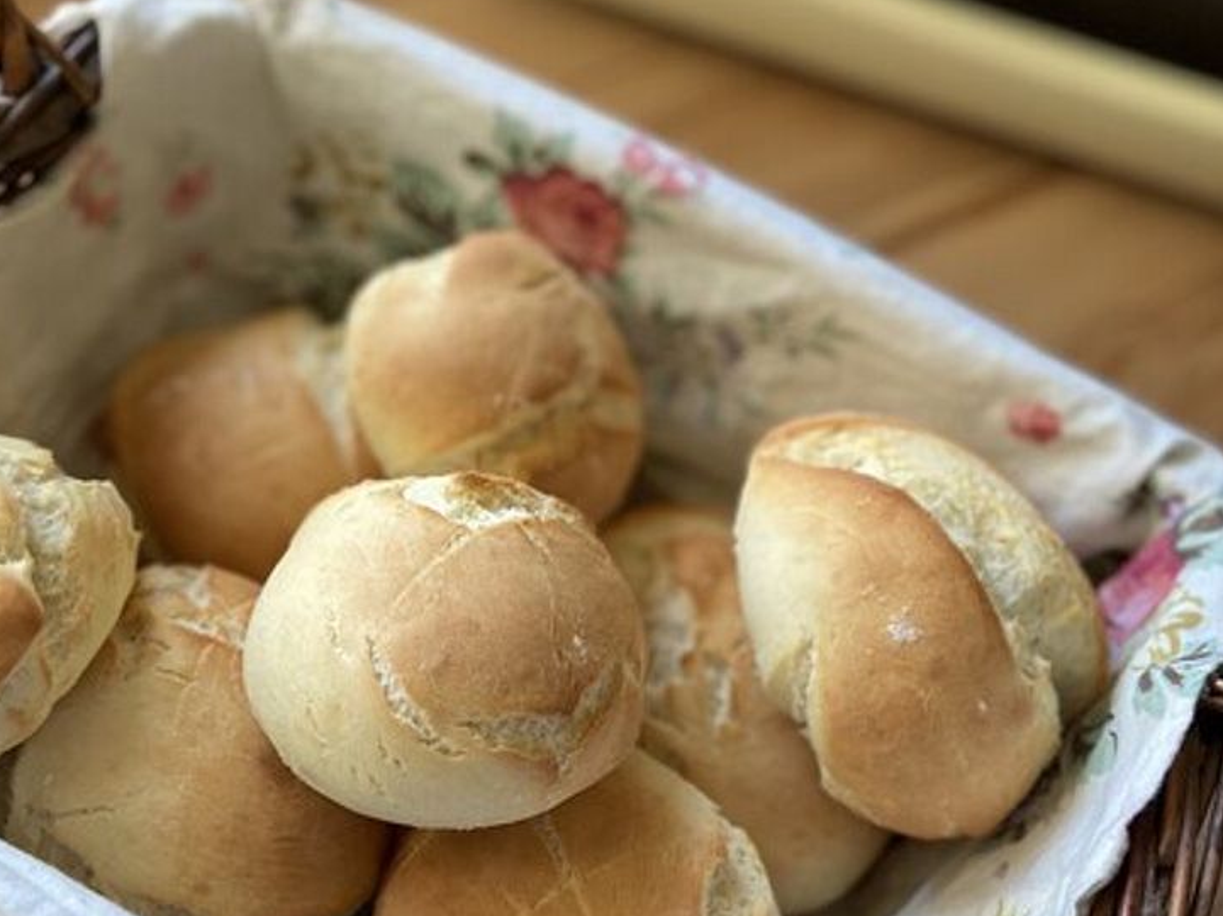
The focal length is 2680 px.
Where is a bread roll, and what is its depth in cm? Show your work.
Pixel: (913, 619)
Opposite edges: (804, 419), (1011, 806)
Apparent size = √((1011 - 804)² + (806 - 419)²) = 439 px
True size ≈ 9.0 cm
Distance from the camera = focal length × true size / apparent size = 2680 × 9.0 / 439 = 54.9 cm
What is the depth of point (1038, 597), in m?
0.56
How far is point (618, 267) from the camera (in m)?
0.67
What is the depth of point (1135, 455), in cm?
60.7
